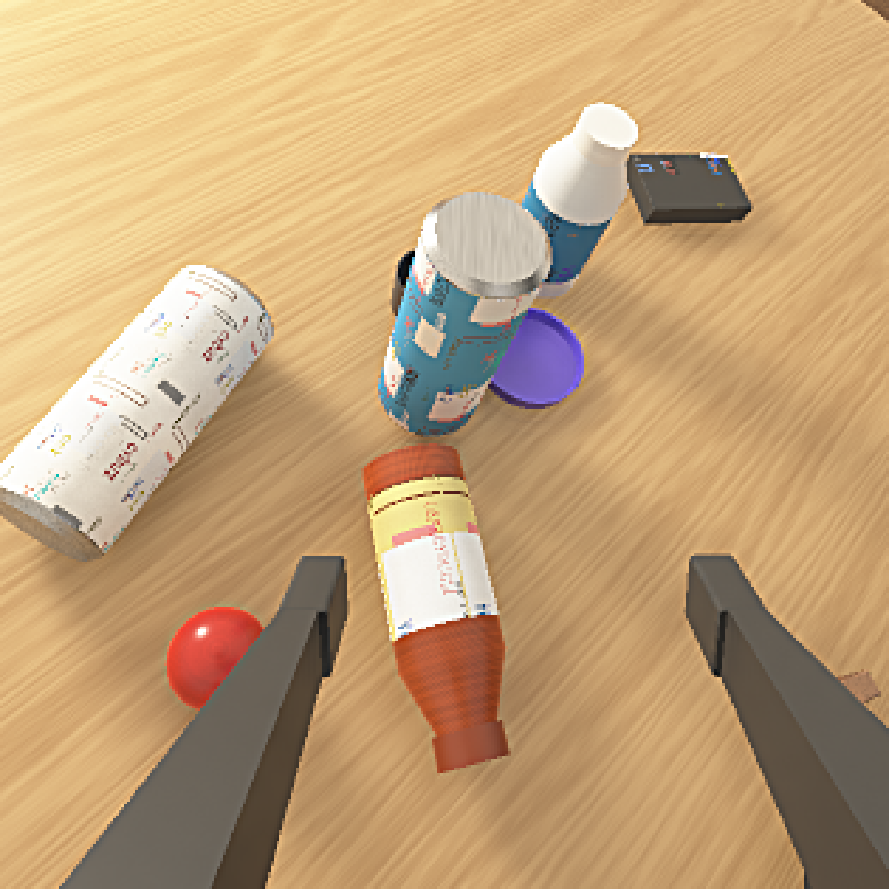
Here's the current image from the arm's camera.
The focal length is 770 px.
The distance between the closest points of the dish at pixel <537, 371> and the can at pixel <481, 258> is 0.006 meters.
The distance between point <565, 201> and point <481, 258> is 0.120 meters.
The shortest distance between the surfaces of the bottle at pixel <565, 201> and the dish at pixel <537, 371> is 0.016 meters.
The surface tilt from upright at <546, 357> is 90°.
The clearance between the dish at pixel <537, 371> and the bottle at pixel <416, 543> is 0.057 meters.
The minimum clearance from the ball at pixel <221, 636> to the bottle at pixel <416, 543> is 0.049 meters.
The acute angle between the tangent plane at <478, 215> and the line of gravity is 90°.
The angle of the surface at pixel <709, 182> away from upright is 90°.
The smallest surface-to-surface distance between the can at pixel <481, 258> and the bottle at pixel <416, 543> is 0.021 meters.
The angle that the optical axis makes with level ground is 63°.
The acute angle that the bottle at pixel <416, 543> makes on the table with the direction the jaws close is 76°.
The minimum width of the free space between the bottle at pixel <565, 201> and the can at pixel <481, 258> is 0.069 meters.
